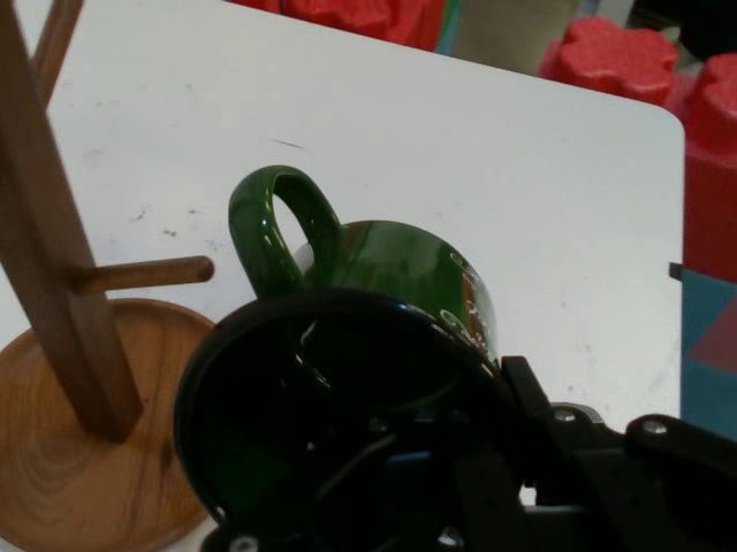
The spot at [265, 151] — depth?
approximately 53.1 cm
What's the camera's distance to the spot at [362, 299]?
approximately 14.7 cm
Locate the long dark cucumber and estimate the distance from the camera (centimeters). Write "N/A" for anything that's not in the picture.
N/A
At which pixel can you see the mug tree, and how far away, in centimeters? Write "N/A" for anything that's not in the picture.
[45, 240], 23.8 cm
